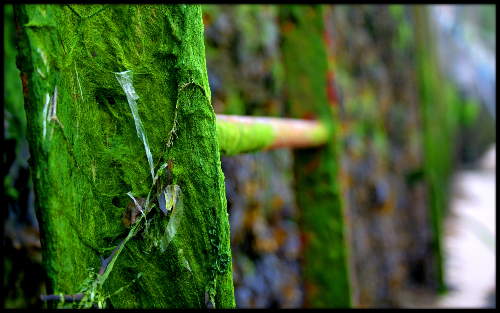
Between the translucent plastic film @ [135, 114] and the green painted pipe @ [266, 133], the one lying at greater depth is the green painted pipe.
The estimated length of the translucent plastic film @ [135, 114] is 106 millimetres.
The camera depth at the small twig @ [65, 297] is 412 millimetres.
The real-world distance between the green painted pipe @ [266, 133] and the small twig @ [65, 297] is approximately 402 millimetres.
